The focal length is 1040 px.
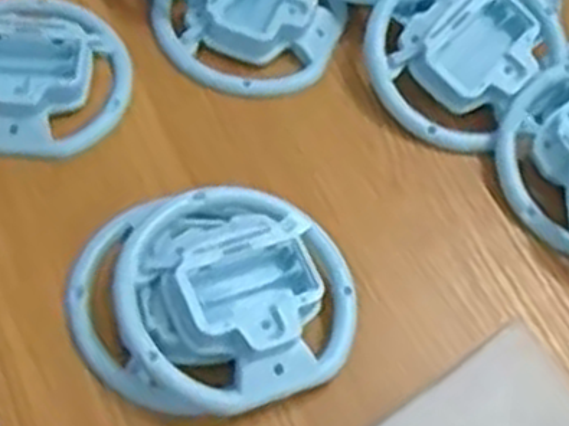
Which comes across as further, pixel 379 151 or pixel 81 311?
pixel 379 151

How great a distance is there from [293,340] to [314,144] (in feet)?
0.41

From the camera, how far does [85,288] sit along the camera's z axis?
0.46 m

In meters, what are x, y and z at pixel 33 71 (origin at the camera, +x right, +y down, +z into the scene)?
(-0.121, -0.068, 0.496)

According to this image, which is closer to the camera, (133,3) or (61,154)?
(61,154)

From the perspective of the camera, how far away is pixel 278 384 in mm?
433

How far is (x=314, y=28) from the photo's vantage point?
0.54 m

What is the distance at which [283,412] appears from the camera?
0.44 meters

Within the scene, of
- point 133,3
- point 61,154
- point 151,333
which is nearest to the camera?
point 151,333

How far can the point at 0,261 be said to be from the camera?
45.6cm

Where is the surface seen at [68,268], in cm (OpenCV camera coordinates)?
(-9.7, 2.5, 46.5)

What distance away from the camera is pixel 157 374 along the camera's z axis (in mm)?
426

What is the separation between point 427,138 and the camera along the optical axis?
0.53 metres

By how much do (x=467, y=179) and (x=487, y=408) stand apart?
0.12m

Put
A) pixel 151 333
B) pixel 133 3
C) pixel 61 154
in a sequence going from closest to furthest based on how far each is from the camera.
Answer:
pixel 151 333 < pixel 61 154 < pixel 133 3

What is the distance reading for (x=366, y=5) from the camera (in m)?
0.55

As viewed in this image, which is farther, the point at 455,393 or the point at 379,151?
the point at 379,151

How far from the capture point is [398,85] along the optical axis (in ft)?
1.73

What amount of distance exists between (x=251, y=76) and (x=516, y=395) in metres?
0.20

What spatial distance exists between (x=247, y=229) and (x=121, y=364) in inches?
3.10

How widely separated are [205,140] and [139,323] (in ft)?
0.40

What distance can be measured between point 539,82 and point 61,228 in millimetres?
246

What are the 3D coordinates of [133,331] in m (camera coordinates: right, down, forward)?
(-0.062, 0.049, 0.427)
